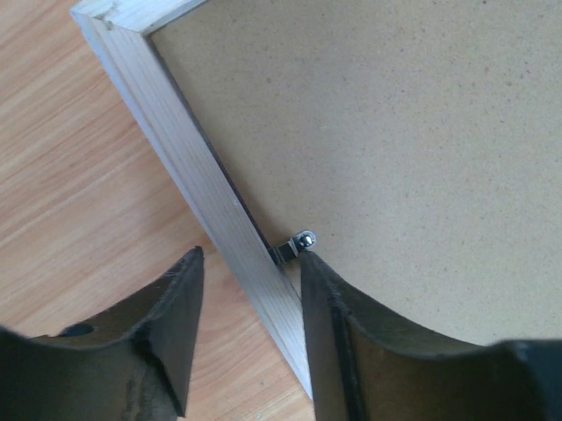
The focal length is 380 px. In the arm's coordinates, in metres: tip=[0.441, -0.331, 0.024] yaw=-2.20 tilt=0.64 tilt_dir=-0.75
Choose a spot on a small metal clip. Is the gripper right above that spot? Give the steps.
Small metal clip: pixel (301, 241)
Going straight down, the gripper lands at: (250, 253)
Error right in the picture ≈ 0.021 m
Error up in the picture ≈ 0.004 m
Picture right, in the arm's axes = (cos(yaw), sin(yaw)) = (cos(-2.20), sin(-2.20)) = (-0.589, -0.808)
Picture up, in the arm's axes = (-sin(yaw), cos(yaw)) = (0.808, -0.589)
Move = error right × picture right + error up × picture up = 0.021 × (-0.589, -0.808) + 0.004 × (0.808, -0.589) = (-0.009, -0.019) m
New position = tip + move = (0.441, -0.331) + (-0.009, -0.019) = (0.432, -0.350) m
Length of the move = √((-0.009)² + (-0.019)²) = 0.021 m
Lined up (within 0.02 m)? 0.021 ≥ 0.02, so no
